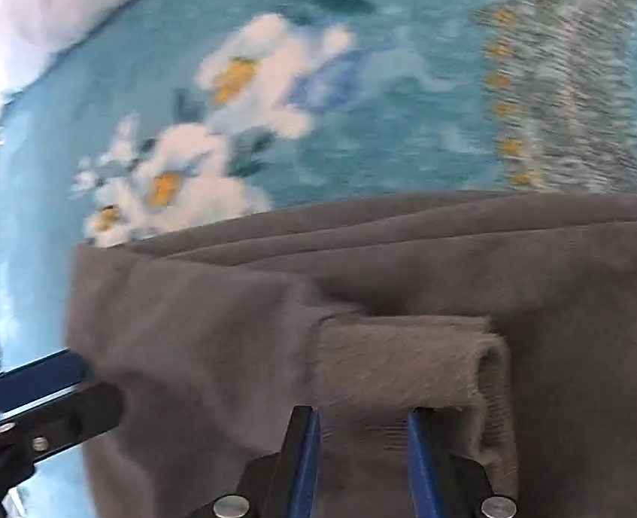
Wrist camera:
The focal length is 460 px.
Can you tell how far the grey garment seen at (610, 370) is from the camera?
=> About 10.9 centimetres
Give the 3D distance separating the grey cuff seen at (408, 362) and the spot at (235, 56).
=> About 19.6 centimetres
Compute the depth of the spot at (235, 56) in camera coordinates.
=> About 23.6 centimetres
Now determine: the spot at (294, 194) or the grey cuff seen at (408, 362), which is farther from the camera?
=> The spot at (294, 194)
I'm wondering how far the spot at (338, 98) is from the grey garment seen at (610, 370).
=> About 15.5 centimetres
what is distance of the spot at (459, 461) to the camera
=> About 8.9 centimetres
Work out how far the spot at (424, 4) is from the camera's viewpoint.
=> About 17.7 centimetres
